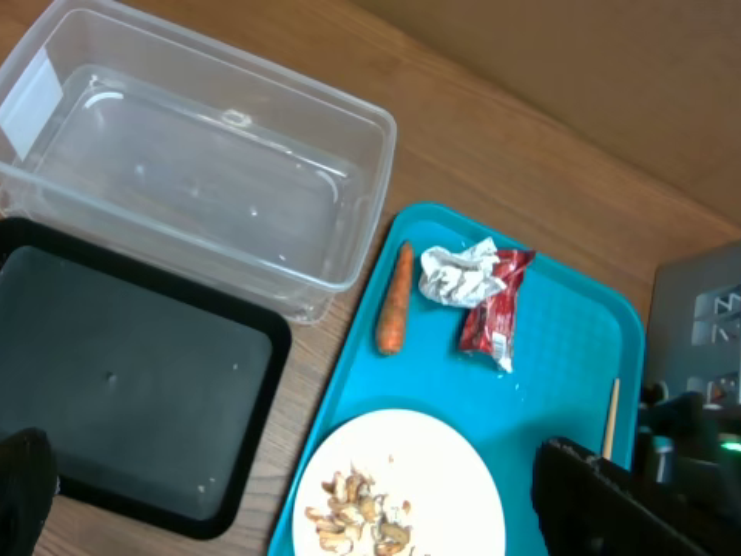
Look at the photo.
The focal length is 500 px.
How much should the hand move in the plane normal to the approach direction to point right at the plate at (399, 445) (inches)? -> The in-plane displacement from the gripper axis to the plate at (399, 445) amounts to 3.6 in right and 10.3 in down.
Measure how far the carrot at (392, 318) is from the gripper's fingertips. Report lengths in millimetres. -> Approximately 390 mm.
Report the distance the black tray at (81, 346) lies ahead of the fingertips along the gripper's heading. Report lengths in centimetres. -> I'd say 28.6 cm.
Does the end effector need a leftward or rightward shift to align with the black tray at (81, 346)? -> Left.
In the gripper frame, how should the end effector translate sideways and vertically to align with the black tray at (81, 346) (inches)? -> It's 7.2 in left and 6.5 in down in the gripper's frame.
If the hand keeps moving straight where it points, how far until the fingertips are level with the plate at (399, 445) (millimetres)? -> I'd say 271 mm.
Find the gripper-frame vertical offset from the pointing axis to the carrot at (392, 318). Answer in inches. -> The up/down move of the end effector in its own frame that lines it up with the carrot at (392, 318) is 6.7 in down.
